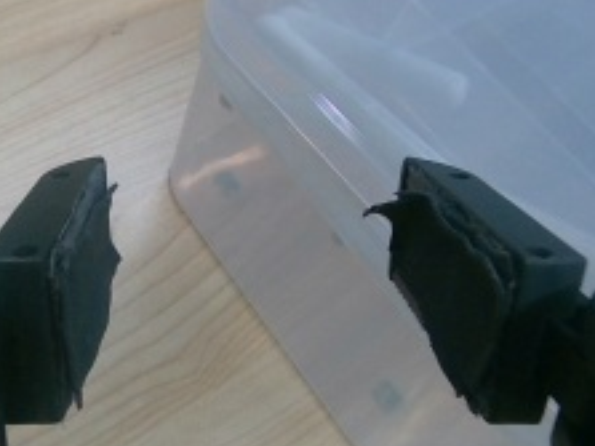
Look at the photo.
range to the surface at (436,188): 10.4 cm.
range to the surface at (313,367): 23.8 cm.
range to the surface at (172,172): 26.2 cm.
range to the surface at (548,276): 8.2 cm.
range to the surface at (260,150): 19.8 cm.
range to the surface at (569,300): 8.4 cm.
